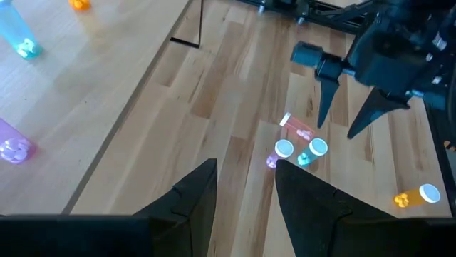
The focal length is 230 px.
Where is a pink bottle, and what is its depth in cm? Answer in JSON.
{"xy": [18, 148], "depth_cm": 18.7}
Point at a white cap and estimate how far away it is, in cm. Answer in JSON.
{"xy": [429, 193], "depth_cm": 34.2}
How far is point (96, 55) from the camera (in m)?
0.263
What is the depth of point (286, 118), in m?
0.413
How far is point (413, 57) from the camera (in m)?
0.233
